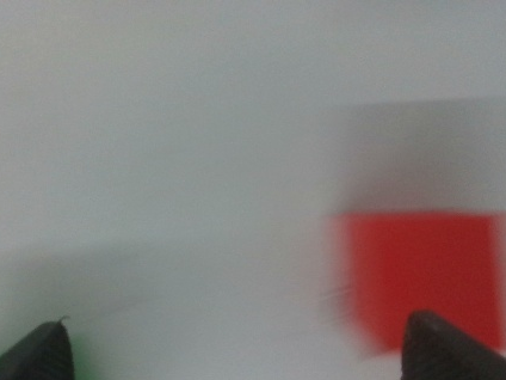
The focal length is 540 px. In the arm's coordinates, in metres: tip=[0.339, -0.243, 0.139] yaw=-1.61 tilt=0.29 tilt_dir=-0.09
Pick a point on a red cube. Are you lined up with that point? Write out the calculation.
Red cube: pixel (426, 281)
Going straight down, the gripper lands at: (229, 263)
Gap right in the image ≈ 0.066 m
Gap up in the image ≈ 0.003 m
Image right, in the arm's axes = (cos(yaw), sin(yaw)) = (cos(-1.61), sin(-1.61)) = (-0.039, -0.999)
Image up, in the arm's axes = (-sin(yaw), cos(yaw)) = (0.999, -0.039)
Move = gap right × image right + gap up × image up = 0.066 × (-0.039, -0.999) + 0.003 × (0.999, -0.039) = (0.000, -0.066) m
New position = tip + move = (0.339, -0.243) + (0.000, -0.066) = (0.339, -0.309) m
Length of the move = √(0.000² + (-0.066)²) = 0.066 m
Lined up (within 0.02 m)? 0.066 ≥ 0.02, so no
